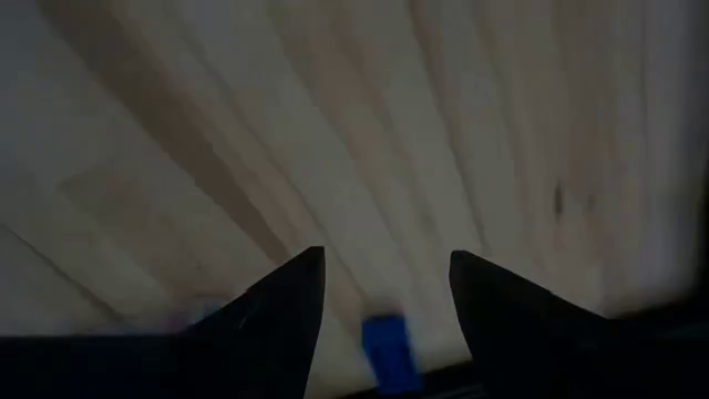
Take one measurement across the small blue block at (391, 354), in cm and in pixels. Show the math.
Actual size ≈ 3.1 cm
Opposite edges: (369, 361), (410, 350)
Size in the image = √((410 − 369)² + (361 − 350)²) = 42 px
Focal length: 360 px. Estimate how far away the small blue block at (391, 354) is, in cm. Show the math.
Depth = focal length × actual size / size in the image = 360 × 3.1 / 42 = 26.6 cm
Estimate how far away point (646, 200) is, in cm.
21.4
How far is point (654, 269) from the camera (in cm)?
24.5
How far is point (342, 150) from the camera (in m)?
0.189
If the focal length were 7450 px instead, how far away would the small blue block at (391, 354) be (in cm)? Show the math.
Depth = focal length × actual size / size in the image = 7450 × 3.1 / 42 = 549.9 cm
